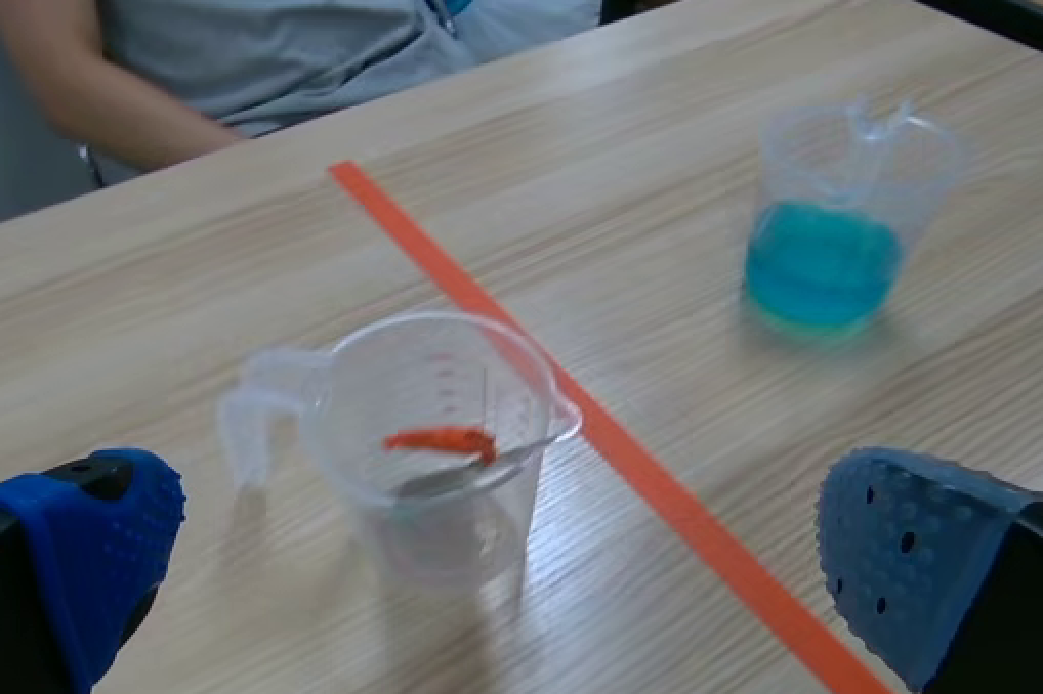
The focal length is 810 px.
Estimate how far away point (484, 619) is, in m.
0.33
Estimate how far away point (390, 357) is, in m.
0.33
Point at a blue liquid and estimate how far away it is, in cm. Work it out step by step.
Location: (824, 265)
Edge pixels: (749, 252), (892, 282)
Span in the image = sqrt((892 - 749)^2 + (282 - 252)^2) = 146 px
Physical span: about 7.2 cm
Depth = focal length * physical span / span in the image = 810 * 7.2 / 146 = 39.9 cm
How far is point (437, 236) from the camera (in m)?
0.49
